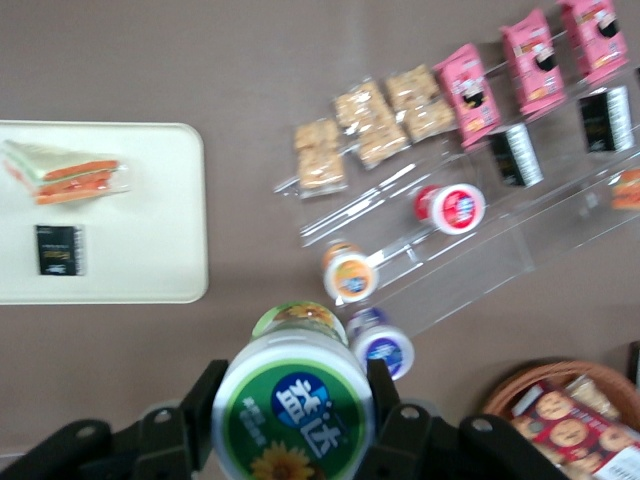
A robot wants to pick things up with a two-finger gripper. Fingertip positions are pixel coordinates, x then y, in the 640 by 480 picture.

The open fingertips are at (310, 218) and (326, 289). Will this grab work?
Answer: No

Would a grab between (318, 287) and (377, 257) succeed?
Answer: Yes

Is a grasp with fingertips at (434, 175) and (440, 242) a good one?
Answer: Yes

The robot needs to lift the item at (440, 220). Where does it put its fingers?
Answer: [[441, 239], [455, 175]]

